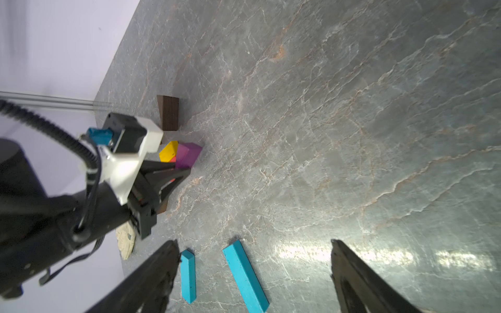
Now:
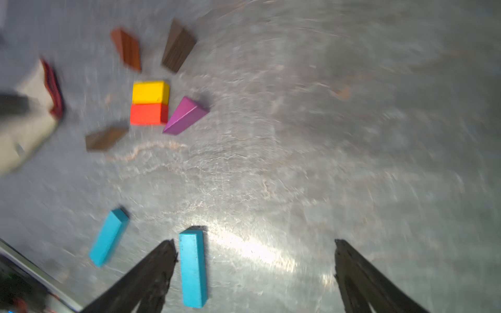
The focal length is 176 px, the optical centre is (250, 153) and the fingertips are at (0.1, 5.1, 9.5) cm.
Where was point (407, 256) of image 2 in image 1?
[435, 162]
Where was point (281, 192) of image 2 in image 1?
[277, 171]
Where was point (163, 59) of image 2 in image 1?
[163, 125]
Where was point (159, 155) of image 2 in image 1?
[191, 194]
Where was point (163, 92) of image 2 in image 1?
[174, 148]
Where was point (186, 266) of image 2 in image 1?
[237, 276]
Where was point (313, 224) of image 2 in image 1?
[318, 185]
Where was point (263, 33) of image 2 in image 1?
[209, 59]
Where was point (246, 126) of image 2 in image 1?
[229, 134]
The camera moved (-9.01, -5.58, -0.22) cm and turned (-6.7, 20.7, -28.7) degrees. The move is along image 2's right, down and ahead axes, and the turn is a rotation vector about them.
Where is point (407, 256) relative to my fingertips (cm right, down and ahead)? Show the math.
Match in image 1: (435, 162)
Lens distortion: small
With the camera's turn undone = (435, 162) rotated by (6.7, -20.7, 28.7) degrees = (320, 196)
Shift in x = 320 - 407 = -87 px
Pixels from centre = 320 - 250 = 70 px
Depth = (focal length * move right - pixels from centre * move ahead) / shift = (176 * (-9.01) - 70 * (-0.22)) / (-87) = (-1585.76 - (-15.4)) / (-87) = -1570.36 / (-87) = 18.1 cm
Right of the camera ~ 16.2 cm
Down from the camera ~ 10.0 cm
From the fingertips = (right, down, depth) - fingertips = (16.2, 10.0, 18.1) - (0.1, 5.1, 9.5) = (16.1, 4.9, 8.6) cm
Is that point where the fingertips would close? no
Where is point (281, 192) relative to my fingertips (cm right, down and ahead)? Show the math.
Match in image 1: (277, 171)
Lens distortion: small
With the camera's turn undone = (277, 171) rotated by (6.7, -20.7, 28.7) degrees = (208, 146)
Shift in x = 208 - 281 = -73 px
Pixels from centre = 208 - 250 = -42 px
Depth = (focal length * move right - pixels from centre * move ahead) / shift = (176 * (-9.01) - (-42) * (-0.22)) / (-73) = (-1585.76 - 9.24) / (-73) = -1595 / (-73) = 21.8 cm
Right of the camera ~ 3.9 cm
Down from the camera ~ 4.6 cm
From the fingertips = (right, down, depth) - fingertips = (3.9, 4.6, 21.8) - (0.1, 5.1, 9.5) = (3.8, -0.5, 12.3) cm
Is that point where the fingertips would close? no
